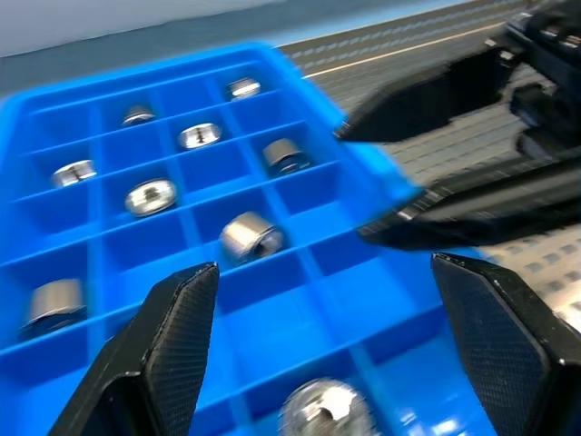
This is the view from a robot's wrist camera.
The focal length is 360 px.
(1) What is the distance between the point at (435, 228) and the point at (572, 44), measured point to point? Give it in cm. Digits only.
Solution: 9.5
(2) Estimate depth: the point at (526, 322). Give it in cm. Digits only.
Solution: 6.5
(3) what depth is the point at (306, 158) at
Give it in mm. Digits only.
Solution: 252
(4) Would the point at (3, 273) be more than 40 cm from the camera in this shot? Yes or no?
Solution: No.
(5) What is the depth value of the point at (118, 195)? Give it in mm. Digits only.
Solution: 238
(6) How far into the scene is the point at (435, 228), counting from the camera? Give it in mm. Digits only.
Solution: 104
